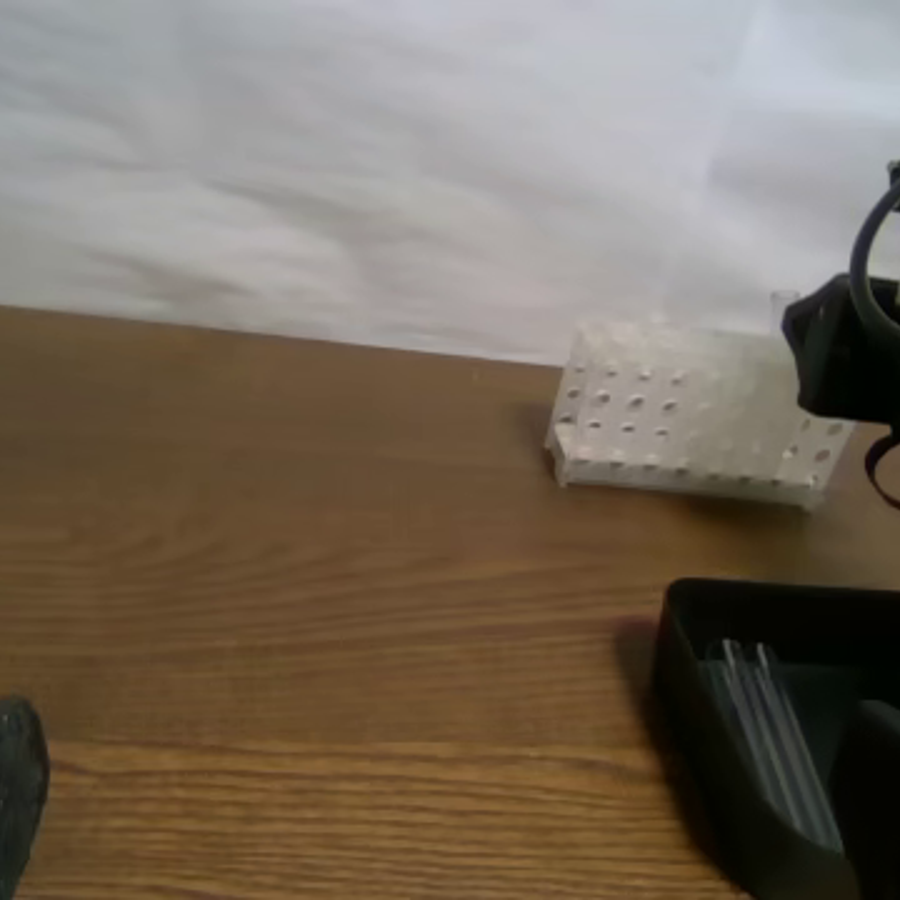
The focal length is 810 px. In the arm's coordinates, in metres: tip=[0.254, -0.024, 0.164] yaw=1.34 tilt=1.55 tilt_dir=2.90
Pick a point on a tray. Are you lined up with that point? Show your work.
Tray: at (696, 713)
Going straight down, the gripper lands: below the picture
Error right in the picture ≈ 0.121 m
Error up in the picture ≈ 0.171 m
Picture right, in the arm's axes = (cos(yaw), sin(yaw)) = (cos(1.34), sin(1.34)) = (0.229, 0.973)
Picture up, in the arm's axes = (-sin(yaw), cos(yaw)) = (-0.973, 0.229)
Move = error right · picture right + error up · picture up = 0.121 · (0.229, 0.973) + 0.171 · (-0.973, 0.229) = (-0.139, 0.157) m
New position = tip + move = (0.254, -0.024) + (-0.139, 0.157) = (0.115, 0.133) m
Distance to move = √((-0.139)² + 0.157²) = 0.210 m
Lined up (within 0.02 m)? 0.210 ≥ 0.02, so no
